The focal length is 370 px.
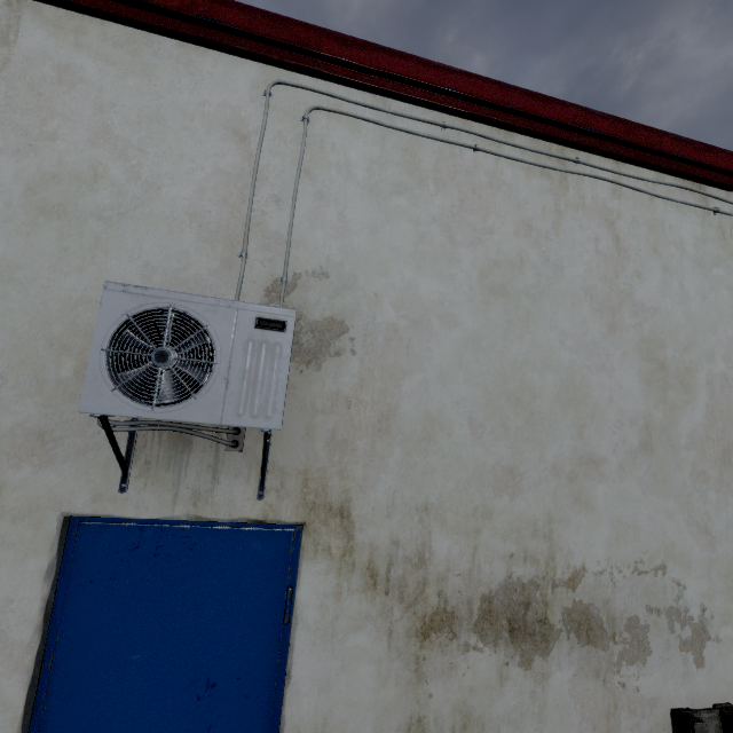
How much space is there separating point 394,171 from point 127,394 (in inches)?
75.8

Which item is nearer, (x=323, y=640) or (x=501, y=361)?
(x=323, y=640)

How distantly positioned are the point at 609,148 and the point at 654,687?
3.55 metres

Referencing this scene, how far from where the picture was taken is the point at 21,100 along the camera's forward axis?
6.18 ft

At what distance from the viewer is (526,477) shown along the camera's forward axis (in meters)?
2.25

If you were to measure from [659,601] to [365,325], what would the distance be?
2572mm

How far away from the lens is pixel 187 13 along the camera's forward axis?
203 centimetres

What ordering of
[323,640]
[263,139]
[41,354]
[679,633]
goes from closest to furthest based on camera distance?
[41,354]
[323,640]
[263,139]
[679,633]

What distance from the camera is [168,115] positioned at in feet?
6.66

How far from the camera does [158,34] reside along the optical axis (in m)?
2.06

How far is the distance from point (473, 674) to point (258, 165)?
312 centimetres

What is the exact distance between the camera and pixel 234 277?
2012mm

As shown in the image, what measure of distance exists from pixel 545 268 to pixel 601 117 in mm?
1189

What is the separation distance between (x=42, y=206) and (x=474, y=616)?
318 centimetres

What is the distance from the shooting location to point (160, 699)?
1.80m

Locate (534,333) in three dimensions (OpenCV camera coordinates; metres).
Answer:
(1.08, -0.21, 2.37)

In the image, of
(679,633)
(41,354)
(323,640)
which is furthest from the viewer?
(679,633)

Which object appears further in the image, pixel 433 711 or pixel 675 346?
pixel 675 346

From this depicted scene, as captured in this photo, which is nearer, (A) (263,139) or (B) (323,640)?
(B) (323,640)

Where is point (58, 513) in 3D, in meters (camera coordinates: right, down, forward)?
(-1.45, 0.70, 1.73)

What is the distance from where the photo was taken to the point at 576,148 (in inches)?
102

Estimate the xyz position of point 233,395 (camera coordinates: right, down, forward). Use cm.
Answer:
(-56, 12, 155)

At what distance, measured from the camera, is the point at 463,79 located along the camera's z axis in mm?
2355
